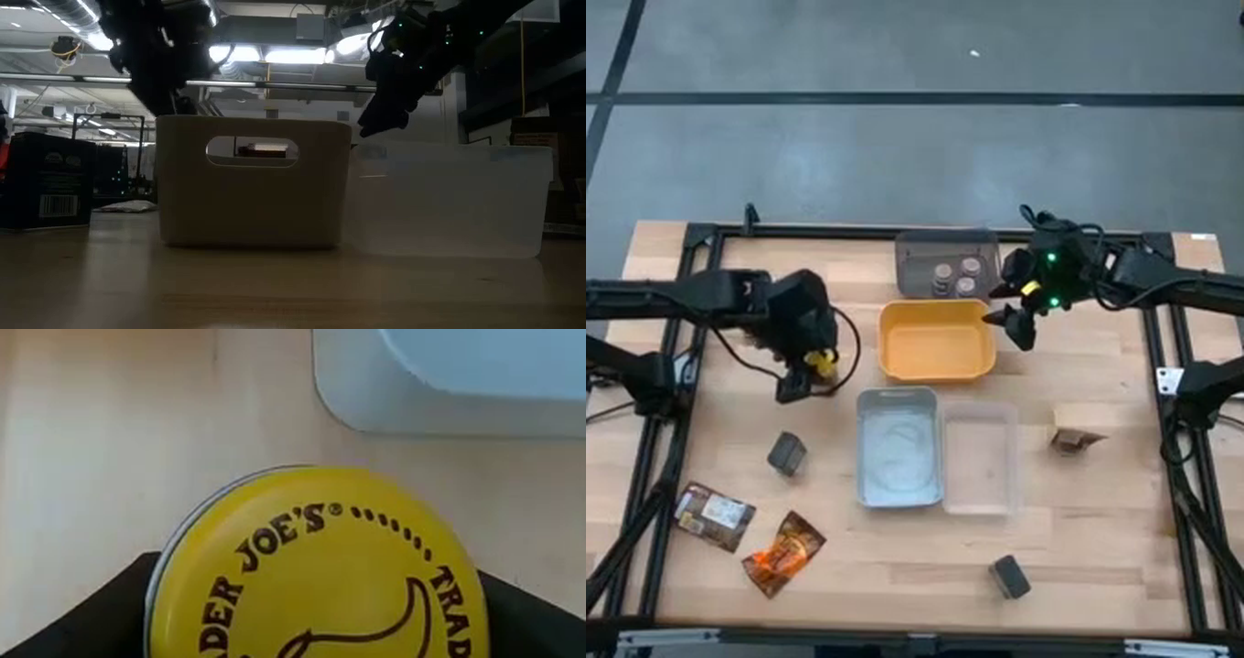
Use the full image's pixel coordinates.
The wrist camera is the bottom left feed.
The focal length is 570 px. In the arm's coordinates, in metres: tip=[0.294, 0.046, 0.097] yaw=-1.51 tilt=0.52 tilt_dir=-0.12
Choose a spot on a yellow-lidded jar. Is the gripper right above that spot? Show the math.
Yellow-lidded jar: pixel (317, 629)
Where the gripper would land: (286, 585)
Offset right in the image: about -0.003 m
Offset up in the image: about -0.006 m
Image right, in the arm's axes = (cos(yaw), sin(yaw)) = (cos(-1.51), sin(-1.51)) = (0.061, -0.998)
Image up, in the arm's axes = (-sin(yaw), cos(yaw)) = (0.998, 0.061)
Move = offset right * image right + offset up * image up = -0.003 * (0.061, -0.998) + (-0.006) * (0.998, 0.061) = (-0.006, 0.003) m
Target = tip + move = (0.294, 0.046) + (-0.006, 0.003) = (0.288, 0.049) m
Distance to move = sqrt((-0.006)^2 + 0.003^2) = 0.007 m
Lined up (within 0.02 m)? 0.007 < 0.02, so yes
